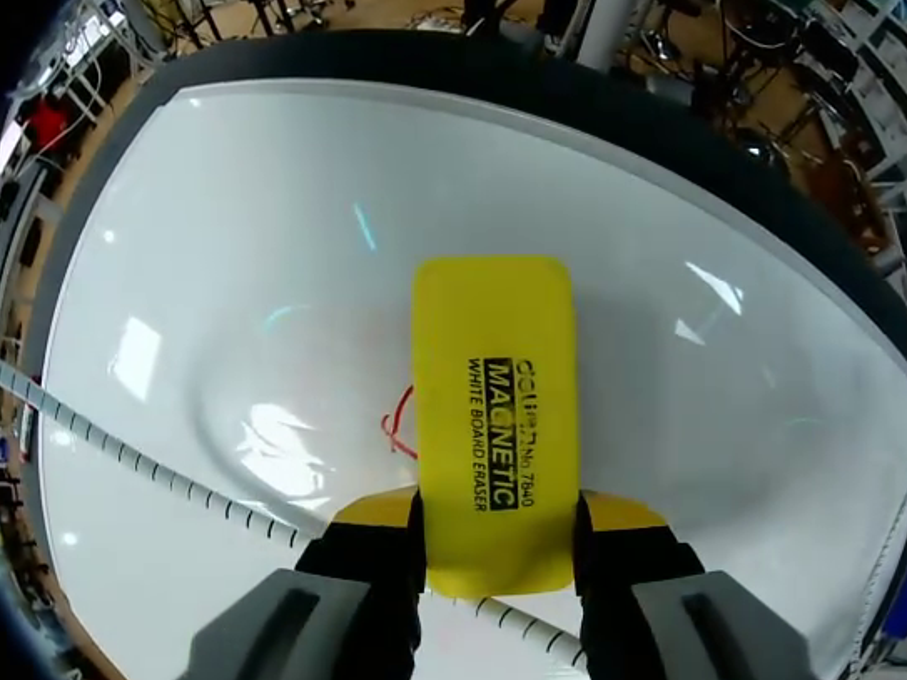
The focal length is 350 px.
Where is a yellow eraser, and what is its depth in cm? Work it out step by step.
Pixel: (493, 316)
Edges: (417, 428), (577, 424)
Size in the image = sqrt((577 - 417)**2 + (428 - 424)**2) = 160 px
Actual size ~ 4.3 cm
Distance from the camera = focal length * actual size / size in the image = 350 * 4.3 / 160 = 9.4 cm
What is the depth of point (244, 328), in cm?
12.6
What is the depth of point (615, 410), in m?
0.132
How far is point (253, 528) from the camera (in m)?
0.110
